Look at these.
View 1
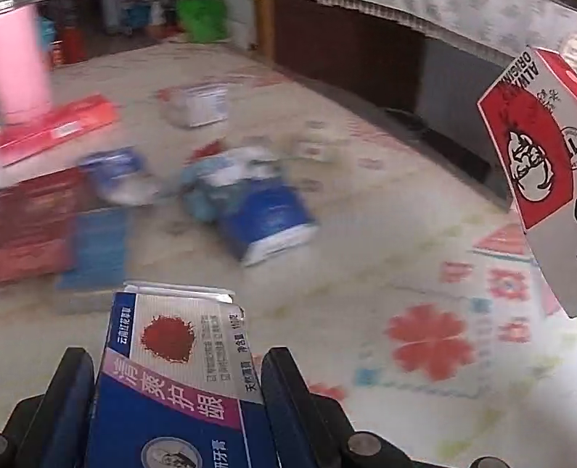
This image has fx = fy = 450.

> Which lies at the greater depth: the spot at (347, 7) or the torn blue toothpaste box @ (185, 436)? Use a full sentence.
Between the spot at (347, 7) and the torn blue toothpaste box @ (185, 436), the more distant from the lens is the spot at (347, 7).
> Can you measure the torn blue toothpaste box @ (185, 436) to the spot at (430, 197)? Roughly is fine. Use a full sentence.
A string stretched from the torn blue toothpaste box @ (185, 436) to the spot at (430, 197) would measure 32 centimeters.
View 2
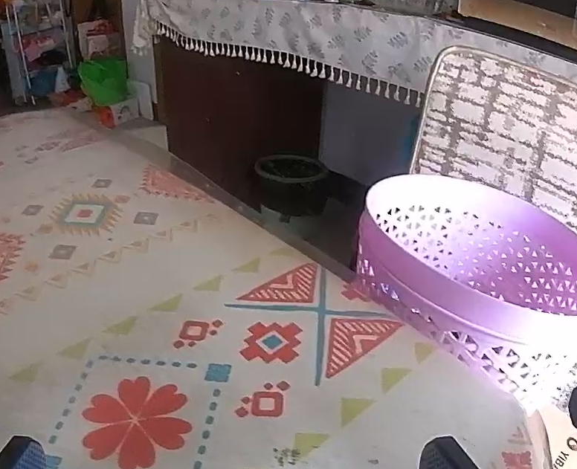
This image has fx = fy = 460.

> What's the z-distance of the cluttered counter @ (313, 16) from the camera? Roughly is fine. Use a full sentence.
Along the camera's viewing axis, the cluttered counter @ (313, 16) is 110 centimeters out.
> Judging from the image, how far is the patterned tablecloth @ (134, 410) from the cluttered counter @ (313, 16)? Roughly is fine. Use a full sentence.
The cluttered counter @ (313, 16) lies at a distance from the patterned tablecloth @ (134, 410) of about 112 centimeters.
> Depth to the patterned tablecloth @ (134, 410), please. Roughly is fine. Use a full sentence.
The distance from the camera to the patterned tablecloth @ (134, 410) is 20 centimeters.
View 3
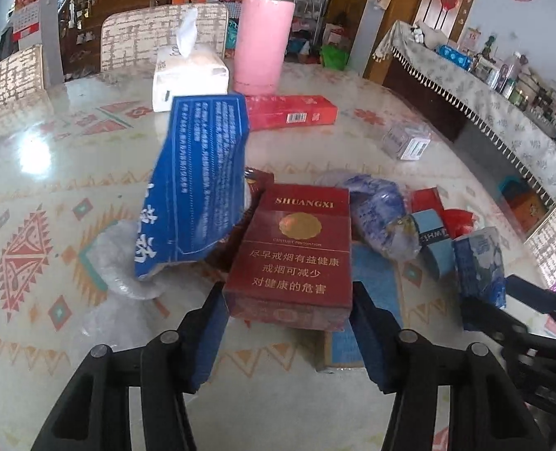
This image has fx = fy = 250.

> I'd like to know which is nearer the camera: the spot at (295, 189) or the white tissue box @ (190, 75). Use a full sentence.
Looking at the spot at (295, 189) and the white tissue box @ (190, 75), what sits nearer the lens is the spot at (295, 189).
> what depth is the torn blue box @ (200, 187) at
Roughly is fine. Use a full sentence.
Measured from the camera, the torn blue box @ (200, 187) is 12 centimeters away.
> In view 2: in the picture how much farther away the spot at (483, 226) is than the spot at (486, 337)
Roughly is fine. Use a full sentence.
Along the optical axis, the spot at (483, 226) lies beyond the spot at (486, 337) by 18 centimeters.
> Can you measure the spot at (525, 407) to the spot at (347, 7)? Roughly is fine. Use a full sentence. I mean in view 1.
The vector from the spot at (525, 407) to the spot at (347, 7) has a length of 139 centimeters.
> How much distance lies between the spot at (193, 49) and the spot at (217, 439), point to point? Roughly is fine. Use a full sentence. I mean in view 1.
The Euclidean distance from the spot at (193, 49) to the spot at (217, 439) measures 69 centimeters.
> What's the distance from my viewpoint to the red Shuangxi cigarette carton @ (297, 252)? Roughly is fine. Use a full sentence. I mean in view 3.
The red Shuangxi cigarette carton @ (297, 252) appears at a camera distance of 12 centimeters.
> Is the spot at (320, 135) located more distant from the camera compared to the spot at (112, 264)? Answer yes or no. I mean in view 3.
yes
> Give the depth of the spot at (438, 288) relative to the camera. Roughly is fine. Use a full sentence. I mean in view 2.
The estimated depth of the spot at (438, 288) from the camera is 26 centimeters.
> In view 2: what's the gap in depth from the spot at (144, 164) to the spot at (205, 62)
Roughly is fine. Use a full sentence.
The distance from the camera to the spot at (205, 62) exceeds that to the spot at (144, 164) by 107 centimeters.
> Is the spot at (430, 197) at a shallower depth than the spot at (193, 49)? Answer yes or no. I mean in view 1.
yes
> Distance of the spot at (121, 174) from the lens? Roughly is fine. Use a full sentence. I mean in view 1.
The camera depth at the spot at (121, 174) is 30 centimeters.
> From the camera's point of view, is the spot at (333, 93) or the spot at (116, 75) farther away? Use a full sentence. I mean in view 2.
From the camera's viewpoint, the farther of the spot at (116, 75) and the spot at (333, 93) is the spot at (116, 75).
